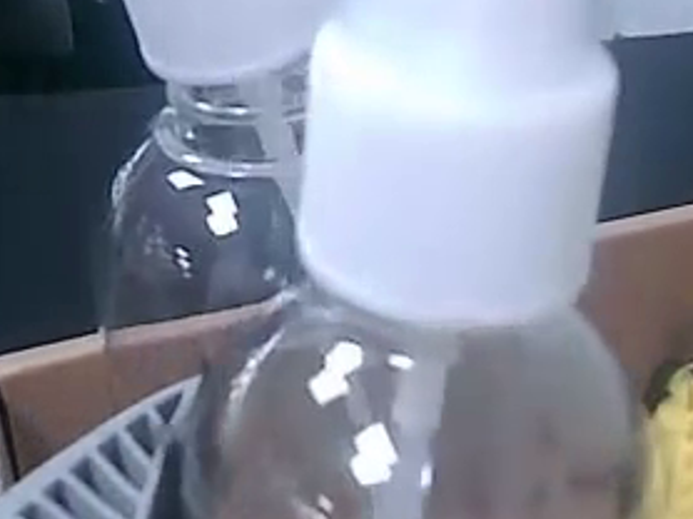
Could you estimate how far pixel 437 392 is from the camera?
0.303 feet

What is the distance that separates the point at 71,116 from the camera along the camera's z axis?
1.321 feet

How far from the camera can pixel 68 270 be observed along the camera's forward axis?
0.313m

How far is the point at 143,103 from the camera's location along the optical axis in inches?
16.22

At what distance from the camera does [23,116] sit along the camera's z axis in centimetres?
40.2

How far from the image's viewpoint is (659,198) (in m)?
0.347

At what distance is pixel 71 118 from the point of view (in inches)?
15.77

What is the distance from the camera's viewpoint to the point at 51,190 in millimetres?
353

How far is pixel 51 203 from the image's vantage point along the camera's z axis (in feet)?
1.136
